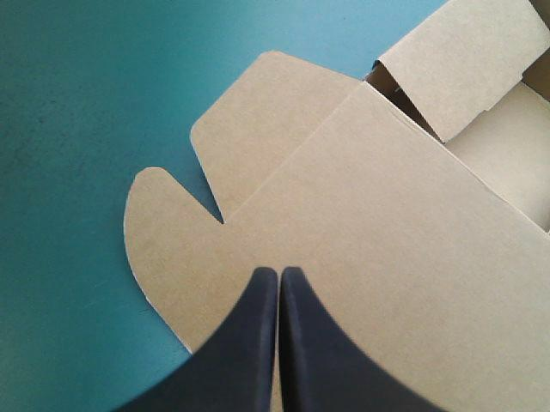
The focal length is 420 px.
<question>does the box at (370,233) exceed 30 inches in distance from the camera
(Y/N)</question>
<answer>N</answer>
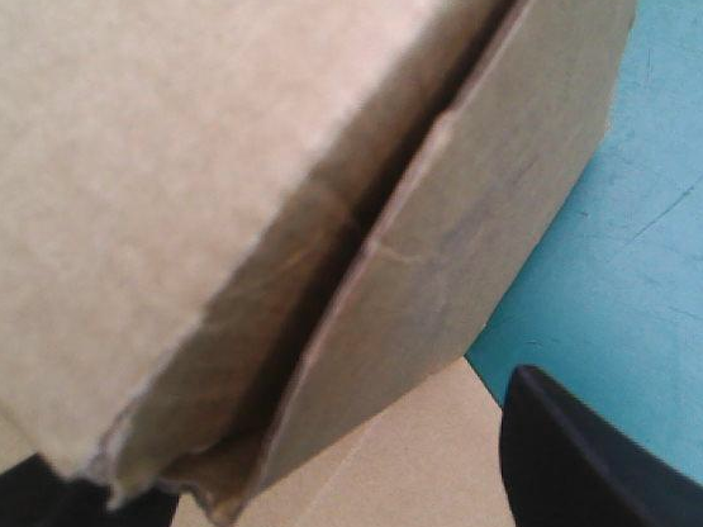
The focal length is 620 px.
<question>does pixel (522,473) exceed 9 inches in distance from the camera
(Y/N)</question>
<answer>N</answer>
